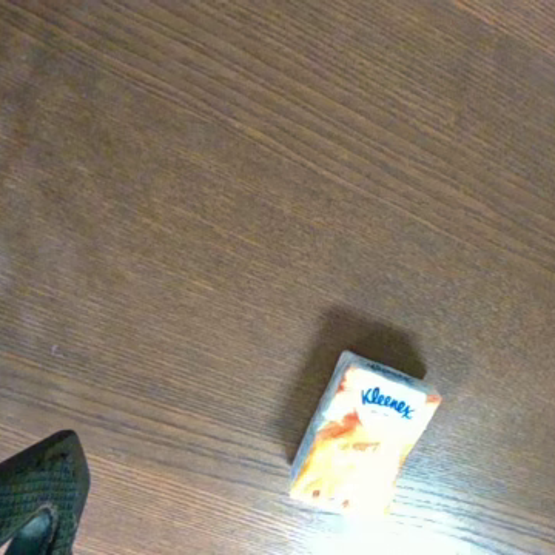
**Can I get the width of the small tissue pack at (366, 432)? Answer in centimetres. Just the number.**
5.0

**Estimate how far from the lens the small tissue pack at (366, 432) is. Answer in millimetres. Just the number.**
240

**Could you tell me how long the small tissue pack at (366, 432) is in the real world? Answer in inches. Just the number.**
2.9

